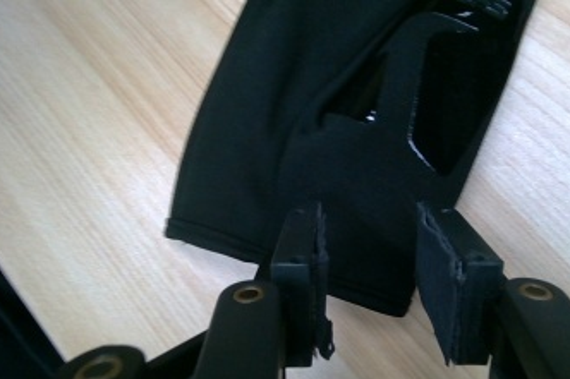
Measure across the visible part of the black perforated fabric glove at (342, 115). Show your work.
Physical span ≈ 9.6 cm
Edges: (217, 71), (470, 161)
Apparent span = sqrt((470 - 217)^2 + (161 - 71)^2) = 269 px
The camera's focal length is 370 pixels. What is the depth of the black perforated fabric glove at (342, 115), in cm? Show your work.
Distance from the camera = focal length * physical span / apparent span = 370 * 9.6 / 269 = 13.2 cm
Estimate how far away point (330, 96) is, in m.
0.13
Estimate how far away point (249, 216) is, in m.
0.13
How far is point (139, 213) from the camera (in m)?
0.15
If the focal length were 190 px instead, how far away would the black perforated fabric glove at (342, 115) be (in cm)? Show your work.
Distance from the camera = focal length * physical span / apparent span = 190 * 9.6 / 269 = 6.8 cm
